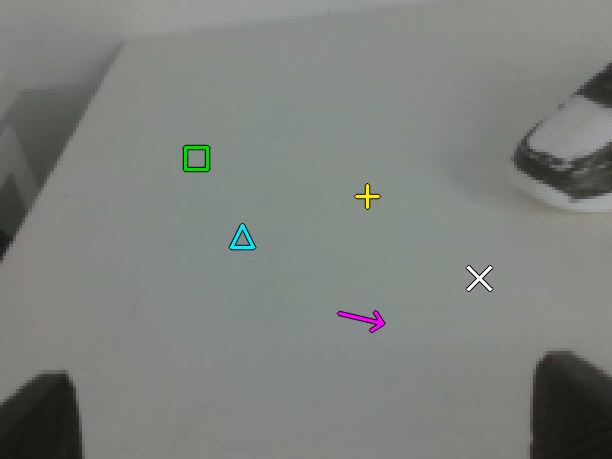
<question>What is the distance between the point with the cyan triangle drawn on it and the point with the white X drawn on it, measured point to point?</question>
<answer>12.6 centimeters</answer>
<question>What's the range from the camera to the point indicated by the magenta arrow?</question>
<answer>32.8 centimeters</answer>
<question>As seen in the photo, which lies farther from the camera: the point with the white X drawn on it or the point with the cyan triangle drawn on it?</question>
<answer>The point with the cyan triangle drawn on it</answer>
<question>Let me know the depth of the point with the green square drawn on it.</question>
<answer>46.6 centimeters</answer>
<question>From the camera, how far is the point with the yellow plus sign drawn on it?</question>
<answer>40.7 centimeters</answer>
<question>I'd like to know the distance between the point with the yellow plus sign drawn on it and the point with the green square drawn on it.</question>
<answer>12.1 centimeters</answer>
